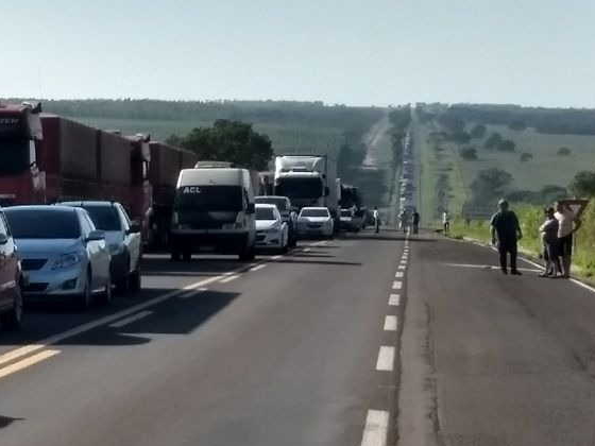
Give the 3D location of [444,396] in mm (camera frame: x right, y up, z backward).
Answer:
(1220, -1446, -15161)

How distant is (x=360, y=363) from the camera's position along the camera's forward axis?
59.0 feet

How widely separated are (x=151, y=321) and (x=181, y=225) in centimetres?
2427

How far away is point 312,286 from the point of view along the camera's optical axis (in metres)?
33.7

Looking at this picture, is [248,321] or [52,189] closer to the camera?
[248,321]

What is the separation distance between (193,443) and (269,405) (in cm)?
243

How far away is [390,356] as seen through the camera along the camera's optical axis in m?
18.9

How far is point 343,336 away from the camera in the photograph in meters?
21.5

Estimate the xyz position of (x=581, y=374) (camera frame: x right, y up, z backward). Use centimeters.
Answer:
(270, -144, -1747)

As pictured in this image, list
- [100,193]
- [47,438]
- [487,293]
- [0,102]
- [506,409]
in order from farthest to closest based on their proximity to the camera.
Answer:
[100,193] > [0,102] > [487,293] > [506,409] > [47,438]

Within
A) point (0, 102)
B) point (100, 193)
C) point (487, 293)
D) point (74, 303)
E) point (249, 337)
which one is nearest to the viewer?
point (249, 337)

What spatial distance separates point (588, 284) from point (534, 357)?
1930 cm

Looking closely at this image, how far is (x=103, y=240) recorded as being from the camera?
88.0 feet

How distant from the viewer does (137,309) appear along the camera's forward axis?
1010 inches

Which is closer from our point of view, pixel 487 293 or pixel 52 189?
pixel 487 293

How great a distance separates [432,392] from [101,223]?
597 inches

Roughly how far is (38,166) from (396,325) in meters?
17.5

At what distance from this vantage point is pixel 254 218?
162ft

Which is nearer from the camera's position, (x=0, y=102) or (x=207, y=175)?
(x=0, y=102)

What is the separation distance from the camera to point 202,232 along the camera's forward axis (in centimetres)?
4755

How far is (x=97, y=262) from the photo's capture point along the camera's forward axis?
26026 millimetres

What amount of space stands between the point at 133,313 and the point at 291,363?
23.9 feet

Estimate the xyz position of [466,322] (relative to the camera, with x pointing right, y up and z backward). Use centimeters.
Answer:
(230, -135, -2480)
